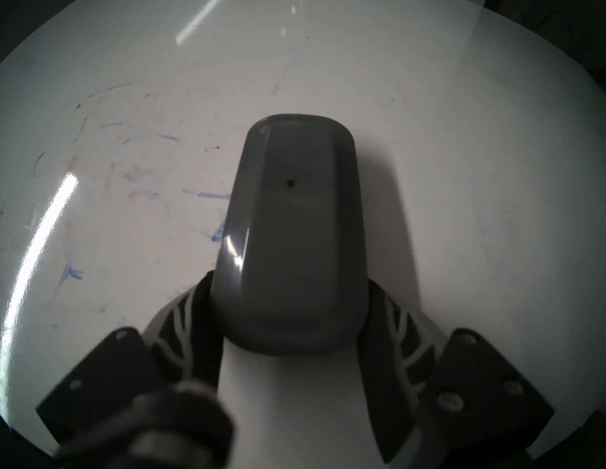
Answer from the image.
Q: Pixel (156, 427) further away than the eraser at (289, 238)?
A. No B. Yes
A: A
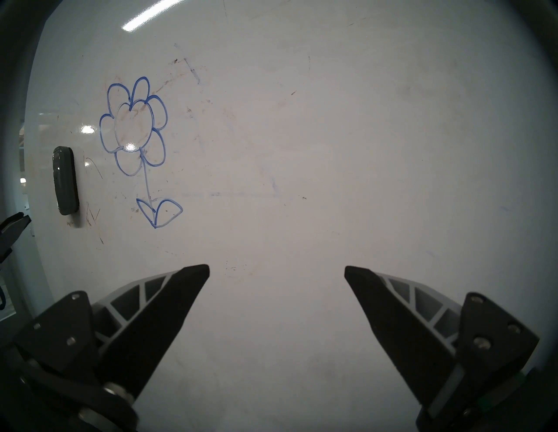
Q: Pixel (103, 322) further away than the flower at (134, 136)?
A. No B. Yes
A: A
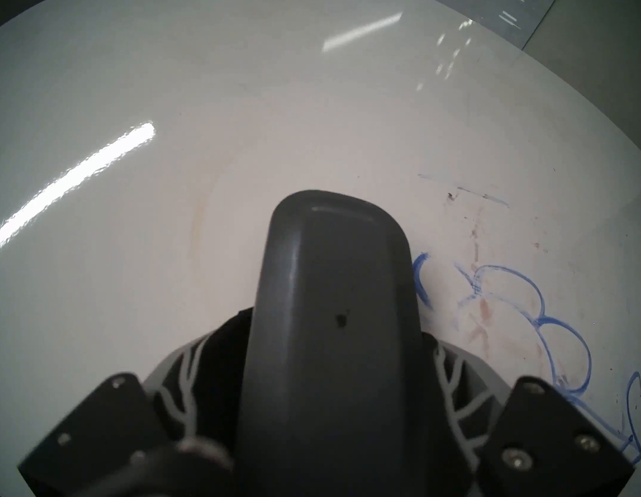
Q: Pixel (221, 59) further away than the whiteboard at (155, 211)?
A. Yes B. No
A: A
